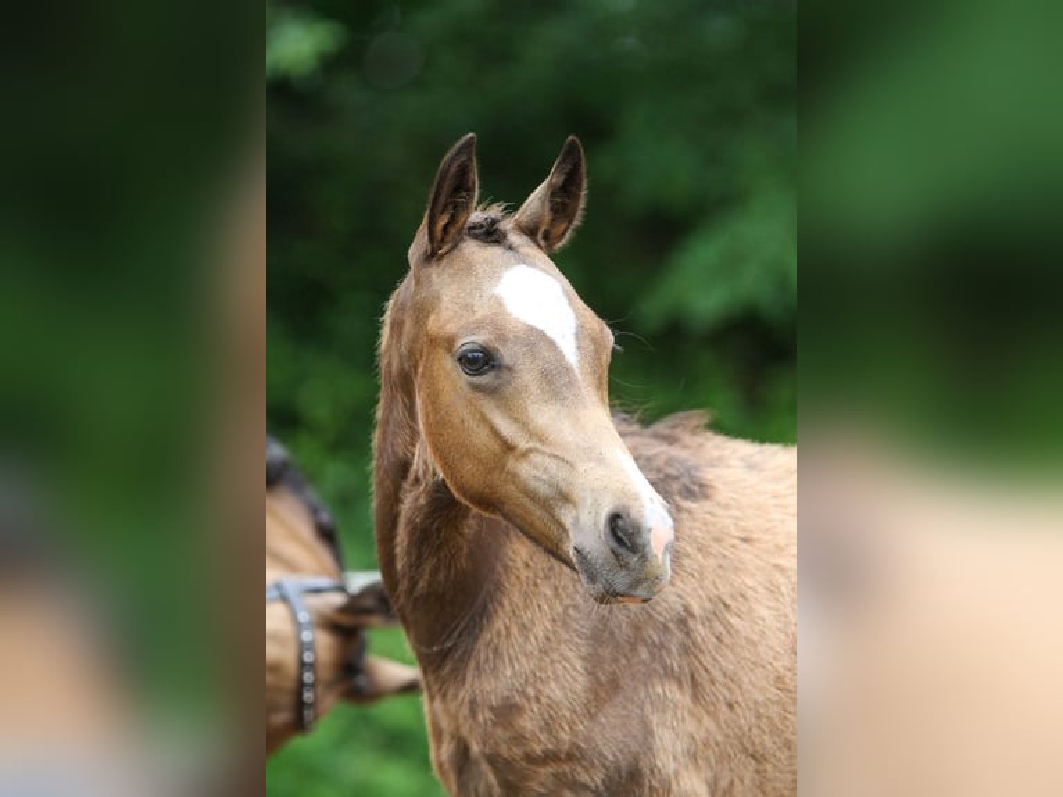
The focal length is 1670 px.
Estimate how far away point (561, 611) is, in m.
1.758
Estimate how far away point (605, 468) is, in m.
1.582
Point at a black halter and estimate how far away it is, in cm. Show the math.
Location: (304, 635)
Opposite edges: (301, 576), (308, 729)
Size in the image = sqrt((308 - 301)**2 + (729 - 576)**2) = 153 px
Real size ~ 21.0 cm
Depth = focal length * real size / size in the image = 1670 * 21.0 / 153 = 229.2 cm
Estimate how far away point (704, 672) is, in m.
1.769
